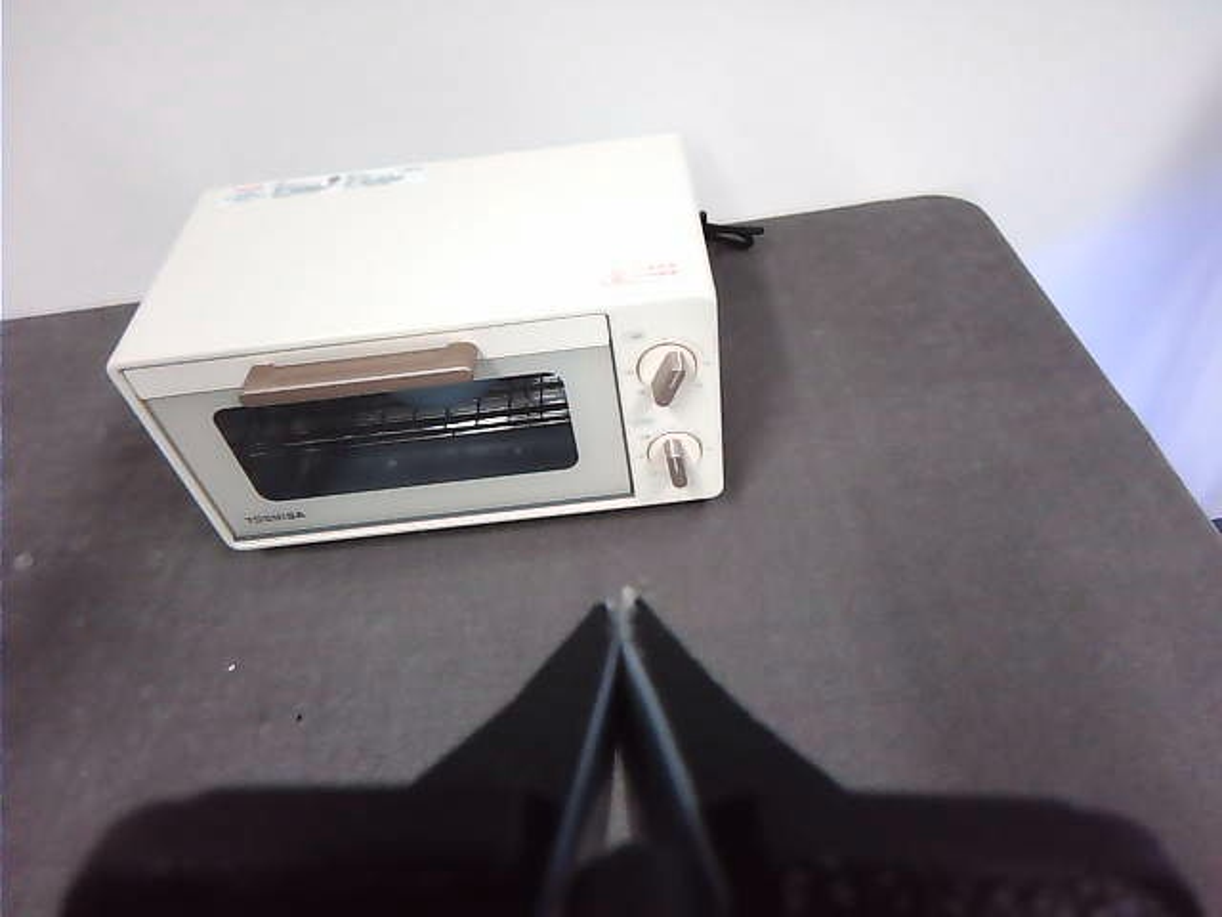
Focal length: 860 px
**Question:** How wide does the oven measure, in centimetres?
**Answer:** About 35.6cm

